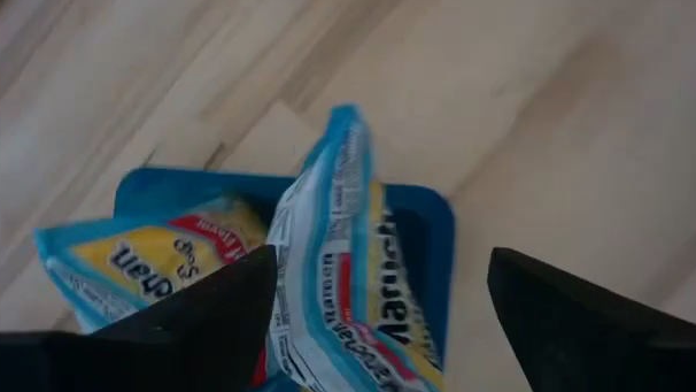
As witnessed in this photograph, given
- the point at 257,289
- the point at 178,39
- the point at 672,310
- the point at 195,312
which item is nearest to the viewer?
the point at 195,312

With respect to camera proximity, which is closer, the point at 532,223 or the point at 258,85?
the point at 532,223

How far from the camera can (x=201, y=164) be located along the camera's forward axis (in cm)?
27.2

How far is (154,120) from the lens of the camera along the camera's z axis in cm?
27.9

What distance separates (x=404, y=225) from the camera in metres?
0.240

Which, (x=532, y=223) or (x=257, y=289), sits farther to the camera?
(x=532, y=223)

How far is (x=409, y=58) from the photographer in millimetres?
256

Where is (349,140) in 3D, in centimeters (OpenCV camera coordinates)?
(0.1, -2.0, 13.6)

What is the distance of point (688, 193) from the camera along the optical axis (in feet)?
0.743

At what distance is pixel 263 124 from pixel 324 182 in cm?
15.1

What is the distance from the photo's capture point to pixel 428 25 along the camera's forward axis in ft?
0.836

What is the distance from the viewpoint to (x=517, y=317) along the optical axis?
0.292ft

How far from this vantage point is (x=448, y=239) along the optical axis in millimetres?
242

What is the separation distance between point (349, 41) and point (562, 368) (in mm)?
240

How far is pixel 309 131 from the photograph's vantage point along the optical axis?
10.33 inches

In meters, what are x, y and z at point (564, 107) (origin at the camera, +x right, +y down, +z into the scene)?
(0.142, -0.058, 0.240)

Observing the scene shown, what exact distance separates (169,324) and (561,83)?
0.264m

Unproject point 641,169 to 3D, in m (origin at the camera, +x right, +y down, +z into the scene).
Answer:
(0.186, -0.017, 0.231)

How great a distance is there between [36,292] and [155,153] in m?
0.144

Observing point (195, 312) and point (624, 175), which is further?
point (624, 175)

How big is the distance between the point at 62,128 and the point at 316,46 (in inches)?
8.19

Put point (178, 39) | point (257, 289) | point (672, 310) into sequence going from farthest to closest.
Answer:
point (178, 39)
point (672, 310)
point (257, 289)

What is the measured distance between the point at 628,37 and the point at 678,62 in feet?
0.110
